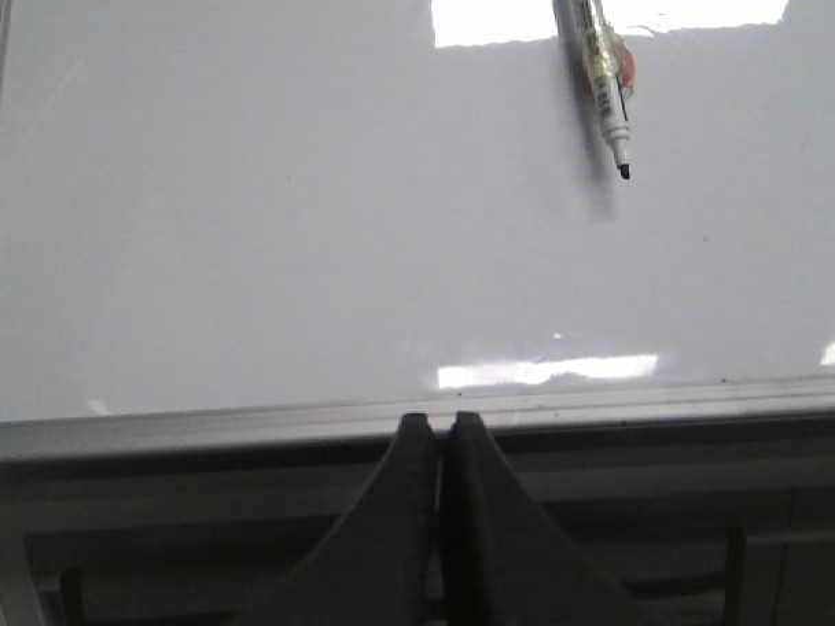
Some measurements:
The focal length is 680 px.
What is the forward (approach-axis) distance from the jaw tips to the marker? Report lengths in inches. 10.9in
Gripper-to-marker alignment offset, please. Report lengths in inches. 3.5in right, 1.9in up
